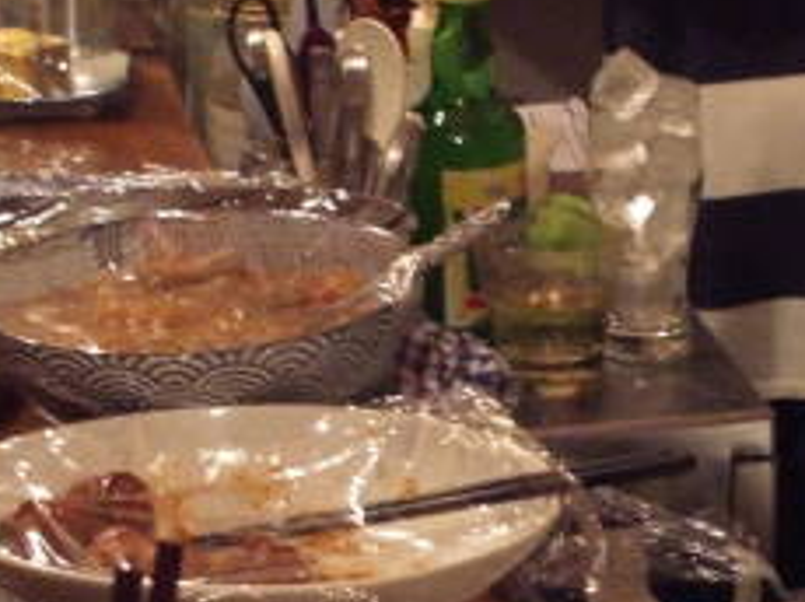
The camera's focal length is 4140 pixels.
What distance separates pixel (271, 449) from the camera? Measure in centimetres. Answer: Estimated at 182.9 centimetres.
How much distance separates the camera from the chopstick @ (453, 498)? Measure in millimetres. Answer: I'd estimate 1750 millimetres.
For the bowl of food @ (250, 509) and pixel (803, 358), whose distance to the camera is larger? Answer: Pixel (803, 358) lies farther out.
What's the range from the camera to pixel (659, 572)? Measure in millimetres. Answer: Maybe 1894 millimetres.
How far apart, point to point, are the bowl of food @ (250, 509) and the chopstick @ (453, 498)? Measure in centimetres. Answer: Around 9.5 centimetres.
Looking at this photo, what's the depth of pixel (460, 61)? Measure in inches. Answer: Approximately 86.0 inches.
